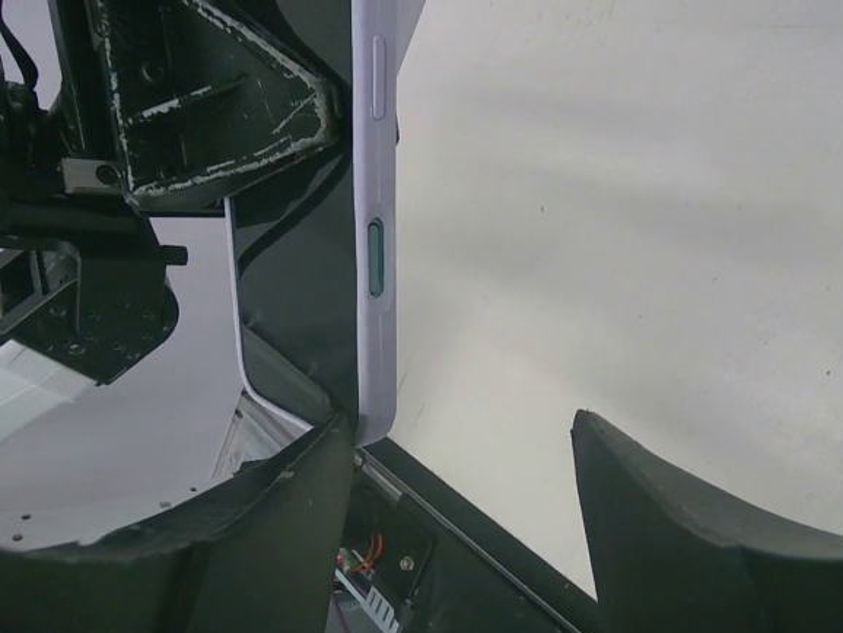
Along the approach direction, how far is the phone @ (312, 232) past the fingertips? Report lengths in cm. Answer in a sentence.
Along the tool axis, the phone @ (312, 232) sits beyond the tool tip by 4 centimetres.
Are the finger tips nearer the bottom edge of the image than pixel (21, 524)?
No.
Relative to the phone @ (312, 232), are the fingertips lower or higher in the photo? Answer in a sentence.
The fingertips are lower in the photo.
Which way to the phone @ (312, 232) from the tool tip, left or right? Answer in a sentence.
With the gripper as reference, the phone @ (312, 232) sits to the left.
